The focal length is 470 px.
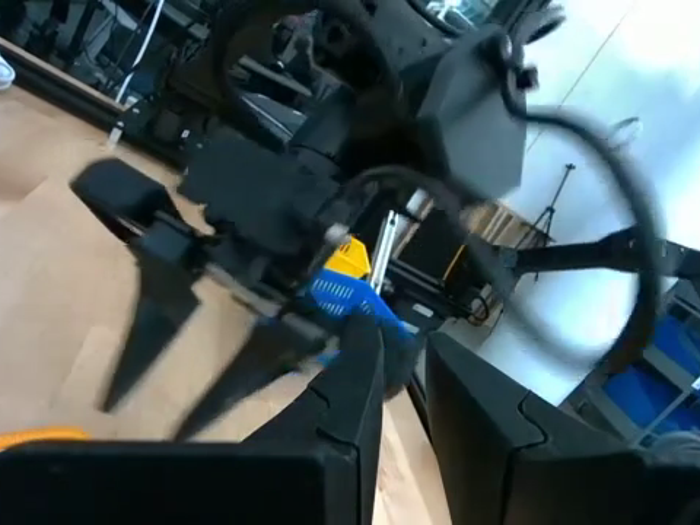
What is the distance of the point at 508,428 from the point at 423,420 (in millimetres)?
424

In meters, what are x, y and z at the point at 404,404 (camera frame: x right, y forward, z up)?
(0.055, 0.468, -0.142)

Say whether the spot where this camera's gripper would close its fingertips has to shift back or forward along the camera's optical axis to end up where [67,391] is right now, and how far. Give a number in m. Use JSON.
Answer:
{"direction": "forward", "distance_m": 0.149}

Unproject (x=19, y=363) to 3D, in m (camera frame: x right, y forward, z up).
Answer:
(-0.179, 0.255, -0.055)

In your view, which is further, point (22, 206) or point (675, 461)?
point (22, 206)

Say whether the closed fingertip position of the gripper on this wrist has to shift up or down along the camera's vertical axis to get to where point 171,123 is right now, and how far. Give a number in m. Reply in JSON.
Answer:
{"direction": "up", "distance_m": 0.217}

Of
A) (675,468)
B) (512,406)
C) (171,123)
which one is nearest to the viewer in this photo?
(675,468)

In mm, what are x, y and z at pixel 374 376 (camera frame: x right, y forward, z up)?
(4, 79, -19)

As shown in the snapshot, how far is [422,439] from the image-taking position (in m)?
0.43

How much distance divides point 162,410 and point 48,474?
0.28m

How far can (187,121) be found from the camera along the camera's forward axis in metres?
0.68

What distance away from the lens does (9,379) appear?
0.24 m

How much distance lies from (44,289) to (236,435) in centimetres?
15.9

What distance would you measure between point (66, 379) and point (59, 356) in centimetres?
1.8

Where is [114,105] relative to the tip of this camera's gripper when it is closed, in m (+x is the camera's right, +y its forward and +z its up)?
(-0.340, 0.554, 0.240)

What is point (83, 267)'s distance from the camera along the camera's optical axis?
0.35 m

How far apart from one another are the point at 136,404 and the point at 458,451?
0.833 feet

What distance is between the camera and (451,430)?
0.08m

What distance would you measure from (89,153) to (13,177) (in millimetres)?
141

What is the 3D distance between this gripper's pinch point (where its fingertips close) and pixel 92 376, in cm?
23.8

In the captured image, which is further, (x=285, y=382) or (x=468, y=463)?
(x=285, y=382)

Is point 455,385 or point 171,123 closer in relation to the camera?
point 455,385

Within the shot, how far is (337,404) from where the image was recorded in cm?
6.9

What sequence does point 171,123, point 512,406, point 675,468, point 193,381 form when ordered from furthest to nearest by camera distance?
point 171,123, point 193,381, point 512,406, point 675,468

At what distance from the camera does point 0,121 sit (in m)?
0.47

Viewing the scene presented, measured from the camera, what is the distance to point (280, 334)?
0.701ft

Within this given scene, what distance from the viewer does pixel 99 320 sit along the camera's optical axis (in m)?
0.32
